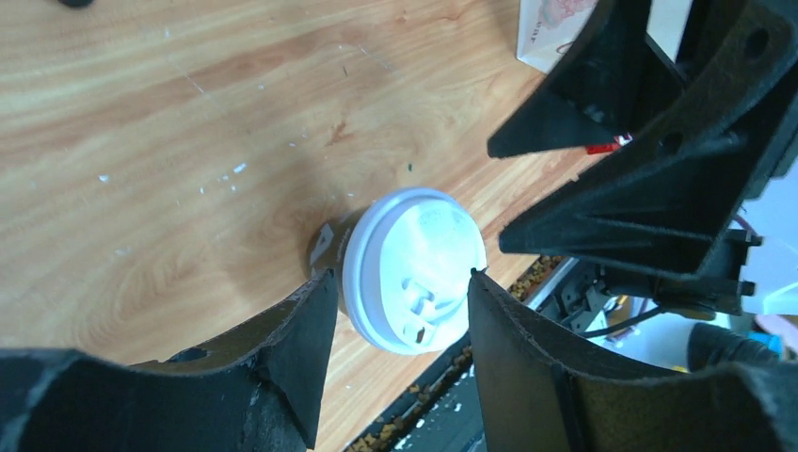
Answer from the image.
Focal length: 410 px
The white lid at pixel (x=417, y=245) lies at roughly 0.20 meters from the camera.
